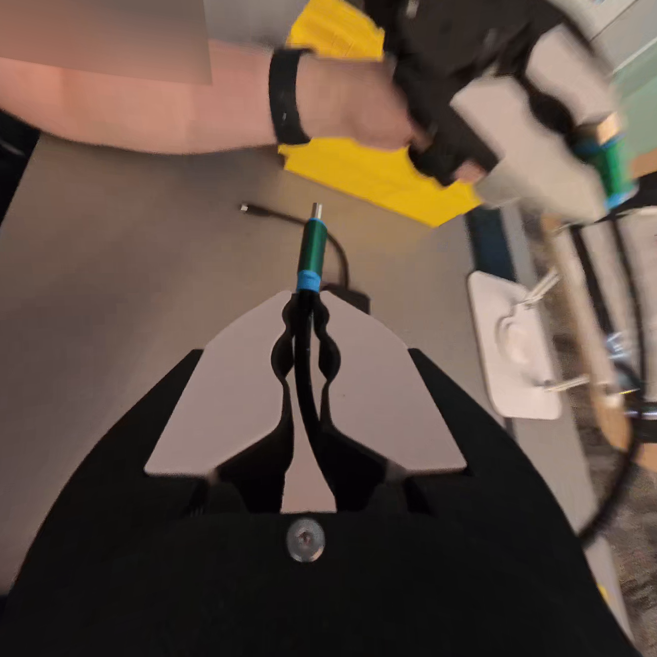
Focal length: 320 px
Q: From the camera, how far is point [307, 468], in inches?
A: About 12.2 in.
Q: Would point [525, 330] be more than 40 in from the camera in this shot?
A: No.
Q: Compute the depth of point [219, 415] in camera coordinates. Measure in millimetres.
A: About 75 mm.
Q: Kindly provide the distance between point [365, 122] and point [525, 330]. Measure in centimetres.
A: About 46.4 cm.
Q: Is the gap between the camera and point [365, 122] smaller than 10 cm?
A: No.
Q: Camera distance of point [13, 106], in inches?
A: About 9.1 in.
